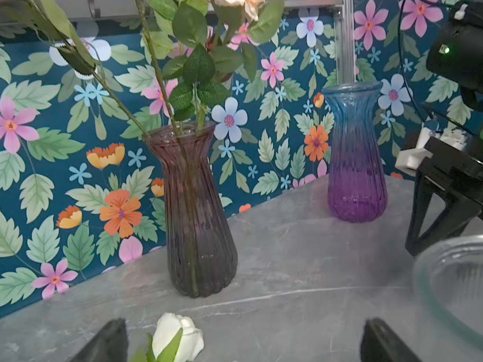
Out of the dark ribbed vase at (200, 240) and the white rose at (171, 321), which is closer to the end effector? white rose
